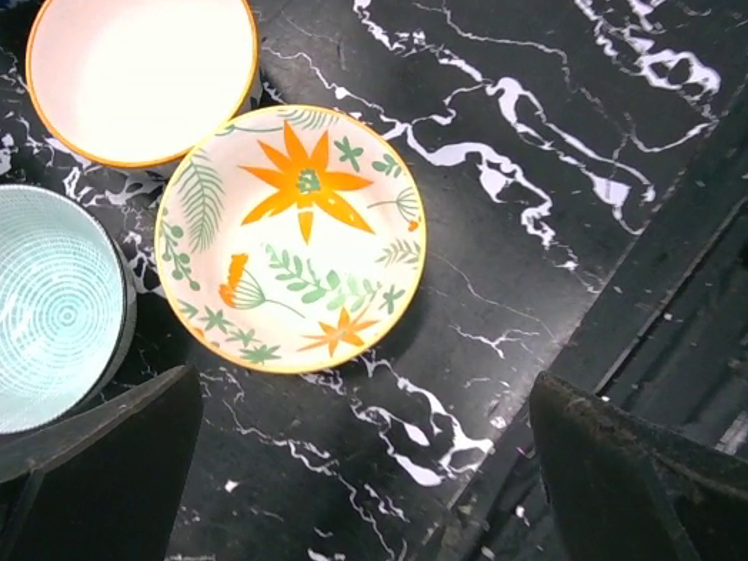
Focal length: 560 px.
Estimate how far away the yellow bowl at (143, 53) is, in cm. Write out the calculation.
True size ≈ 11.2 cm
Edges: (26, 67), (257, 67)
Apparent size = 257 - 26 = 231 px
Distance from the camera = focal length * true size / apparent size = 560 * 11.2 / 231 = 27.2 cm
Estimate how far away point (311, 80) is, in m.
0.310
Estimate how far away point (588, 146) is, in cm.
29.7
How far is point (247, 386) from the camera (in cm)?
29.4
